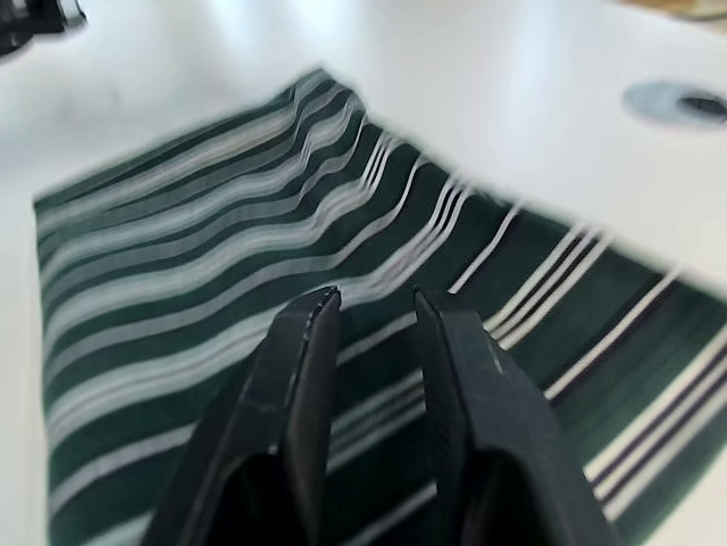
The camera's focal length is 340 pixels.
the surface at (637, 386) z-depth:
9 cm
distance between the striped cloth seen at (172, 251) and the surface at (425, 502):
14 cm
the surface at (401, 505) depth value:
8 cm
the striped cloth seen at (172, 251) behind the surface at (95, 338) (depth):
3 cm
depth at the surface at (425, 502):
8 cm
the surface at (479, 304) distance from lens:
11 cm
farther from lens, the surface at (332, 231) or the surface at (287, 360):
the surface at (332, 231)
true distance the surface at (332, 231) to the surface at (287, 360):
9 cm
